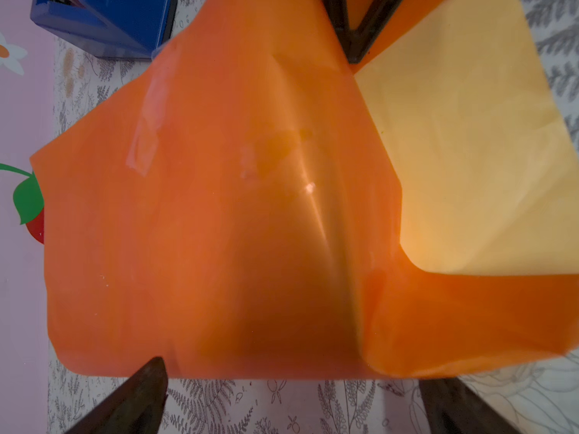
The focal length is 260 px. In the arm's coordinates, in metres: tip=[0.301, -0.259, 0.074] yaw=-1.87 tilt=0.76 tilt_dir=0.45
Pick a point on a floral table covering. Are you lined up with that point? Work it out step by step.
Floral table covering: at (256, 412)
Spot straight below the gripper: (354, 322)
Gap right in the image ≈ -0.070 m
Gap up in the image ≈ -0.068 m
Image right, in the arm's axes = (cos(yaw), sin(yaw)) = (cos(-1.87), sin(-1.87)) = (-0.295, -0.956)
Image up, in the arm's axes = (-sin(yaw), cos(yaw)) = (0.956, -0.295)
Move = gap right × image right + gap up × image up = -0.070 × (-0.295, -0.956) + (-0.068) × (0.956, -0.295) = (-0.044, 0.087) m
Goal = tip + move = (0.301, -0.259) + (-0.044, 0.087) = (0.257, -0.172) m
Length of the move = √((-0.044)² + 0.087²) = 0.097 m
Lined up (within 0.02 m)? 0.097 ≥ 0.02, so no
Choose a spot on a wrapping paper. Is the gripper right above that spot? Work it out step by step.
Wrapping paper: at (216, 221)
Spot straight below the gripper: (354, 322)
Gap right in the image ≈ -0.025 m
Gap up in the image ≈ 0.050 m
Image right, in the arm's axes = (cos(yaw), sin(yaw)) = (cos(-1.87), sin(-1.87)) = (-0.295, -0.956)
Image up, in the arm's axes = (-sin(yaw), cos(yaw)) = (0.956, -0.295)
Move = gap right × image right + gap up × image up = -0.025 × (-0.295, -0.956) + 0.050 × (0.956, -0.295) = (0.055, 0.009) m
Goal = tip + move = (0.301, -0.259) + (0.055, 0.009) = (0.356, -0.250) m
Length of the move = √(0.055² + 0.009²) = 0.056 m
Lined up (within 0.02 m)? 0.056 ≥ 0.02, so no
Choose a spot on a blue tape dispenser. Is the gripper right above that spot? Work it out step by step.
Blue tape dispenser: at (104, 20)
Spot straight below the gripper: (354, 322)
Gap right in the image ≈ -0.194 m
Gap up in the image ≈ 0.215 m
Image right, in the arm's axes = (cos(yaw), sin(yaw)) = (cos(-1.87), sin(-1.87)) = (-0.295, -0.956)
Image up, in the arm's axes = (-sin(yaw), cos(yaw)) = (0.956, -0.295)
Move = gap right × image right + gap up × image up = -0.194 × (-0.295, -0.956) + 0.215 × (0.956, -0.295) = (0.263, 0.122) m
Goal = tip + move = (0.301, -0.259) + (0.263, 0.122) = (0.564, -0.137) m
Length of the move = √(0.263² + 0.122²) = 0.290 m
Lined up (within 0.02 m)? 0.290 ≥ 0.02, so no
